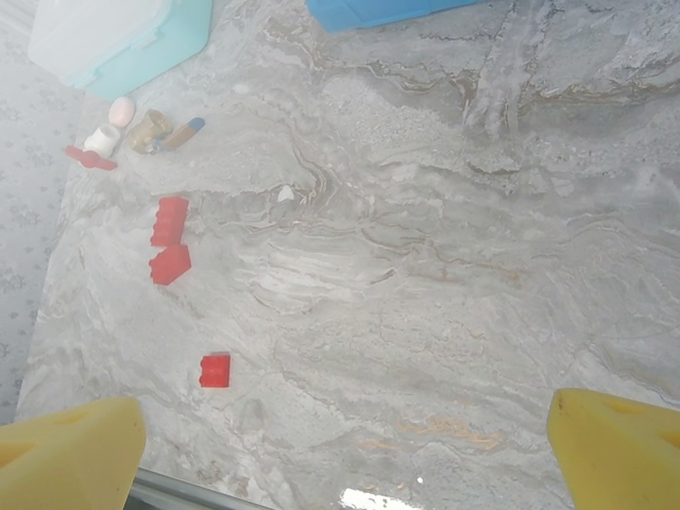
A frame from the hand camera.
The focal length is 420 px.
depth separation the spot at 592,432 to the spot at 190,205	0.436 m.
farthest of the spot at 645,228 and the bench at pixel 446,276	The bench at pixel 446,276.
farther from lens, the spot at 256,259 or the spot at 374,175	The spot at 256,259.
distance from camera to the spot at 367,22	0.383 m.
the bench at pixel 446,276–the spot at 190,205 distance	0.342 m.
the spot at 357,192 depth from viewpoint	0.380 m.
